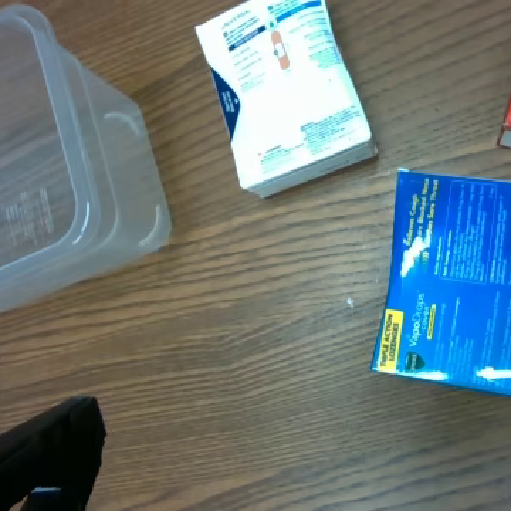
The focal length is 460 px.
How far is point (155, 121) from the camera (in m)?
0.323
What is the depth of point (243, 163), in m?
0.265
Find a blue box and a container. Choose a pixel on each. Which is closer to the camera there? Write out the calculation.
Blue box: at (471, 222), depth ≈ 24.2 cm
Container: at (14, 196), depth ≈ 34.5 cm
Compare the depths: 24.2 < 34.5
Closer: blue box
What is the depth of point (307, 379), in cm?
28.8
